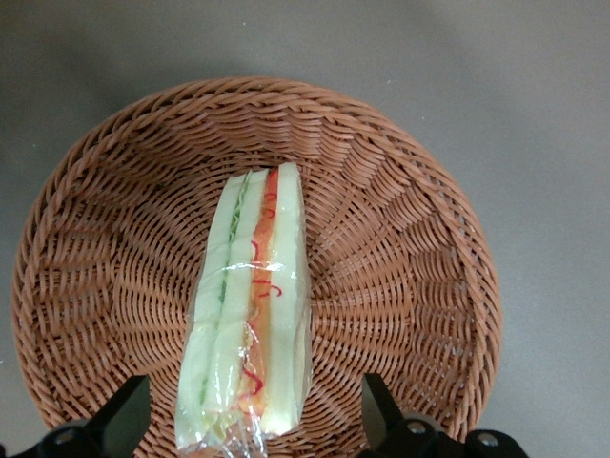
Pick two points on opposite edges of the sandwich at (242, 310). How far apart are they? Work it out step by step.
True span: about 5.7 cm
Opposite edges: (192, 304), (310, 319)
Apparent span = sqrt((310 - 192)^2 + (319 - 304)^2) = 119 px
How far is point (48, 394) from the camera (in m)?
0.23
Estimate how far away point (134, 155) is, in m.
0.22
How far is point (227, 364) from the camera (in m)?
0.15
